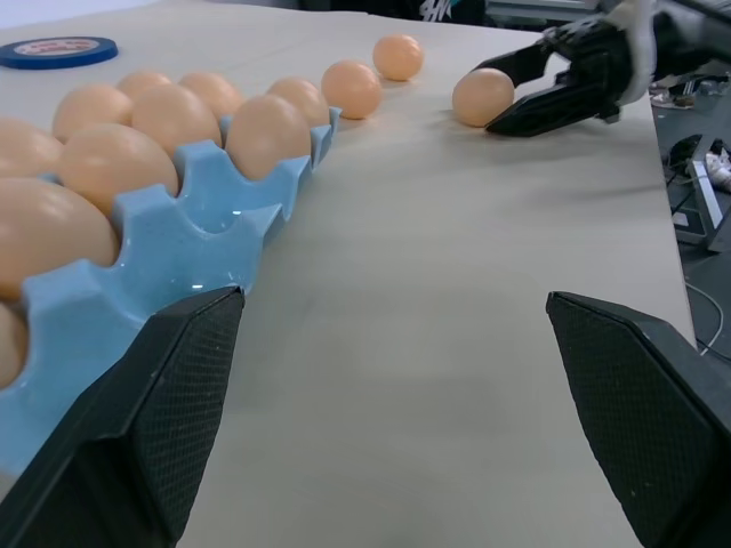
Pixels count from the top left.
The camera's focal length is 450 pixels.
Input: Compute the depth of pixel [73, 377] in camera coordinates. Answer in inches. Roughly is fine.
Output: It's 5 in away.
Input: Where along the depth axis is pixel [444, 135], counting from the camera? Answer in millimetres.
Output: Around 336 mm.
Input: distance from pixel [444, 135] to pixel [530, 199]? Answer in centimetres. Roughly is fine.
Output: Estimated: 10 cm.
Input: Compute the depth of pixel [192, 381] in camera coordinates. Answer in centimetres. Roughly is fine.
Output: About 7 cm from the camera.
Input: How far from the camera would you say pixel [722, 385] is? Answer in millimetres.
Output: About 63 mm from the camera.
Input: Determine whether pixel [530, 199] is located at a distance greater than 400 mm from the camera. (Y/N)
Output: N
